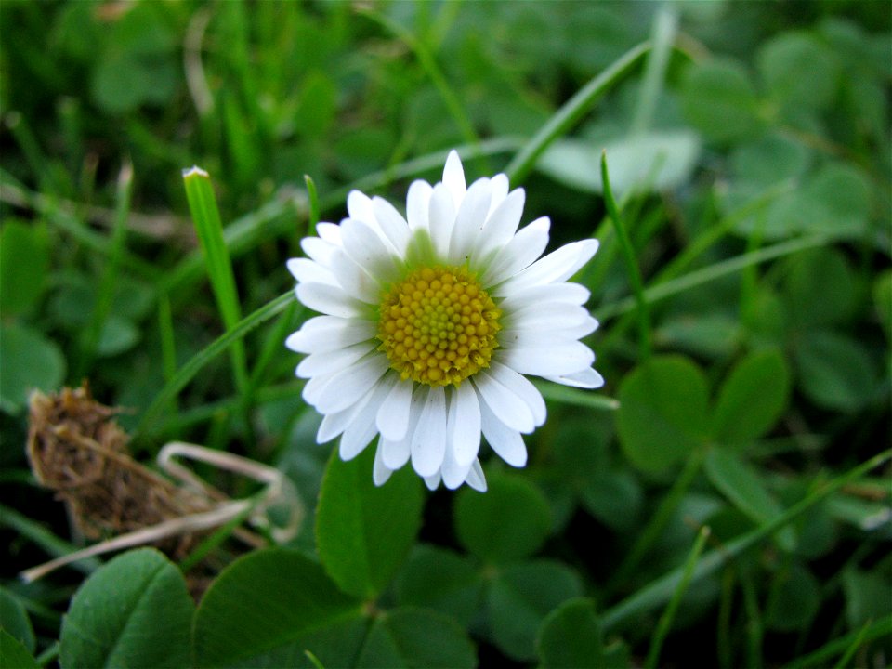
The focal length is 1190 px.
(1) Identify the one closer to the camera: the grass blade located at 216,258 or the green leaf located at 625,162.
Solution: the grass blade
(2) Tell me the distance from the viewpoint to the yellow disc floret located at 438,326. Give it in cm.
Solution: roughly 9.0 centimetres
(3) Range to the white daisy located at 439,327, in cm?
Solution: roughly 9.0 centimetres
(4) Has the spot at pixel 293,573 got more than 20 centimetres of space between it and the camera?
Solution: no
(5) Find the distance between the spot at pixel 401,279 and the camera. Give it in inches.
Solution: roughly 3.6 inches
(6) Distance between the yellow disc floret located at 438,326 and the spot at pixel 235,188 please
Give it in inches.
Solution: roughly 2.0 inches
